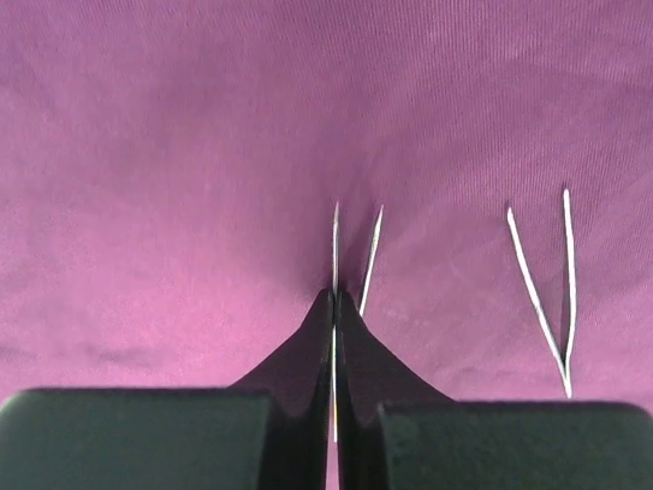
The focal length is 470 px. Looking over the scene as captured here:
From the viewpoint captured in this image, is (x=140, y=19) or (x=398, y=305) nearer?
(x=140, y=19)

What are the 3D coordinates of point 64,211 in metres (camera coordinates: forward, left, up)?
(0.126, 0.070, 0.009)

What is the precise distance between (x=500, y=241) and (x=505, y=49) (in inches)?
2.20

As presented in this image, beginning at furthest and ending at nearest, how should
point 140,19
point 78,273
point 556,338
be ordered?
1. point 556,338
2. point 78,273
3. point 140,19

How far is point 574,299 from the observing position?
0.152m

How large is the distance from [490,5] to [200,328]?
0.126 metres

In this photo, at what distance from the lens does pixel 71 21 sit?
9.6 centimetres

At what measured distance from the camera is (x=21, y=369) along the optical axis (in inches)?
6.63

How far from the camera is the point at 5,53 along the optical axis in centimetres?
10.0

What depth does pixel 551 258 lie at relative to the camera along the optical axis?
14.1 cm

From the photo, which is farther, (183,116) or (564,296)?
(564,296)

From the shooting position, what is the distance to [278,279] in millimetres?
145

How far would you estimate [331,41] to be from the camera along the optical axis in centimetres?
10.0

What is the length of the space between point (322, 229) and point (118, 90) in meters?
0.061

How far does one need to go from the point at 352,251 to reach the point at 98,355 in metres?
0.099

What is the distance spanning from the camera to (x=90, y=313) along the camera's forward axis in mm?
152

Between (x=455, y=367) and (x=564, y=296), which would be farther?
(x=455, y=367)

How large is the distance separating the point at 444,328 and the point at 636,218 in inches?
2.65

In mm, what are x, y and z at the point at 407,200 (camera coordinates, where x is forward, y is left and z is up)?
(127, -22, 12)

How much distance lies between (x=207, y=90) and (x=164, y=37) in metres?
0.014

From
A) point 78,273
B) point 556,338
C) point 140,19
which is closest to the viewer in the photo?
point 140,19

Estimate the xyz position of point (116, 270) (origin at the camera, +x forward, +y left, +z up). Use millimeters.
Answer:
(140, 62, -7)

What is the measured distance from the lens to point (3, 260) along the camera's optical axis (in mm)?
136
